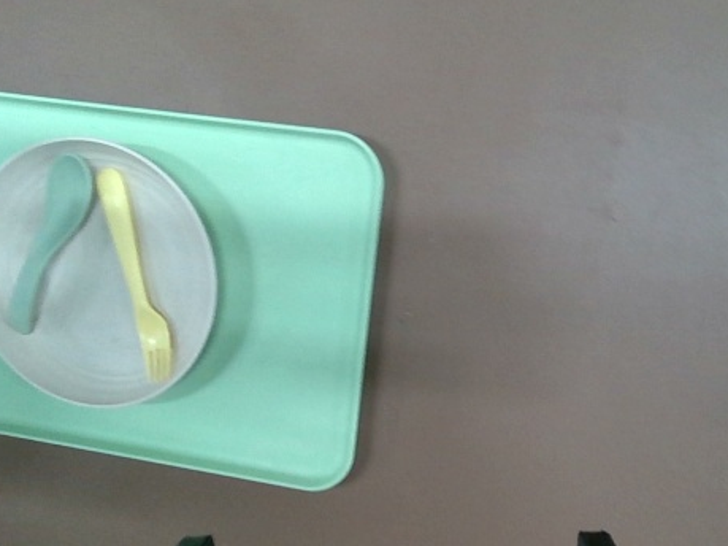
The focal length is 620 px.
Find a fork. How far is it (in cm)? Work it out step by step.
Location: (151, 324)
Endpoints: (108, 169), (166, 380)
Span in the image = √((166 - 108)² + (380 - 169)²) = 219 px
Actual span ≈ 16.1 cm
Depth = focal length × actual span / span in the image = 620 × 16.1 / 219 = 45.6 cm
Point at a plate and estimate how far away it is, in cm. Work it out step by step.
Location: (80, 356)
Endpoints: (91, 140), (91, 405)
Span in the image = 405 - 140 = 265 px
Actual span ≈ 20.1 cm
Depth = focal length × actual span / span in the image = 620 × 20.1 / 265 = 47.0 cm
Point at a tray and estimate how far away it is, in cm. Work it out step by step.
Location: (284, 197)
Endpoints: (119, 455), (159, 111)
Span in the image = √((159 - 119)² + (455 - 111)²) = 346 px
Actual span ≈ 27.1 cm
Depth = focal length × actual span / span in the image = 620 × 27.1 / 346 = 48.6 cm
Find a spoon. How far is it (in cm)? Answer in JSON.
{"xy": [70, 181], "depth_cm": 44.2}
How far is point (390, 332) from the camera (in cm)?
45.2
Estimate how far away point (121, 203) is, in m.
0.446
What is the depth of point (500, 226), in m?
0.429
